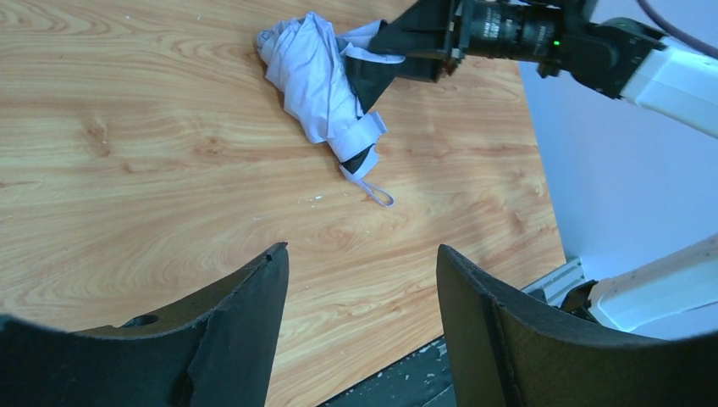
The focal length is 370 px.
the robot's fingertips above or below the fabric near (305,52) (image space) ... Below.
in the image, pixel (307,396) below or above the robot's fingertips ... Below.
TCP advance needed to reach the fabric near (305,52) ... 26.6 centimeters.
